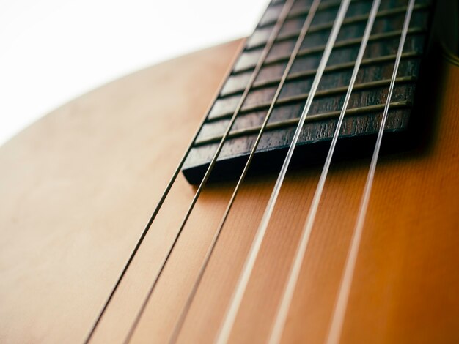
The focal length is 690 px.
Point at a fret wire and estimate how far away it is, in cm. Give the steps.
Pixel: (296, 120)
Edge pixels: (195, 143), (409, 102)
Size in the image = √((409 - 195)² + (143 - 102)²) = 218 px
True size ≈ 5.8 cm
Depth = focal length · true size / size in the image = 690 · 5.8 / 218 = 18.4 cm
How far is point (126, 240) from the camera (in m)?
0.176
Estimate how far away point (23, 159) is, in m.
0.218
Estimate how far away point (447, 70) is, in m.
0.197
